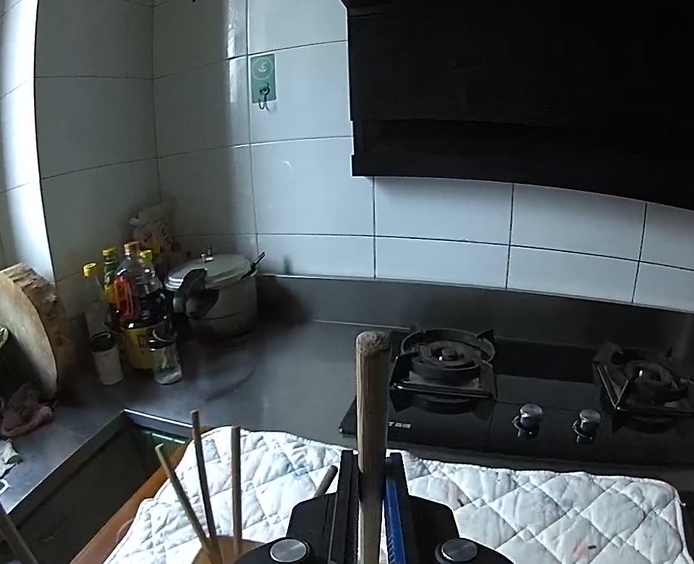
Camera-wise, the stove near (x=539, y=434) or the counter near (x=294, y=354), which is closer? The stove.
Give me the range from the camera to the wall tiles near (x=438, y=230). [mm] Roughly is fine. 1058mm.
From where this photo was taken, how far away is the spot at pixel (x=17, y=279), in mm? Roughly is fine. 750mm.
i need the depth for the spot at pixel (x=328, y=259)
[mm] Roughly is fine. 1170mm.
distance camera the spot at pixel (x=210, y=283)
[mm] Roughly is fine. 1013mm.
Tell me how far into the scene the spot at pixel (x=406, y=63) sits, measured from the camera. [mm] Roughly is fine. 874mm.
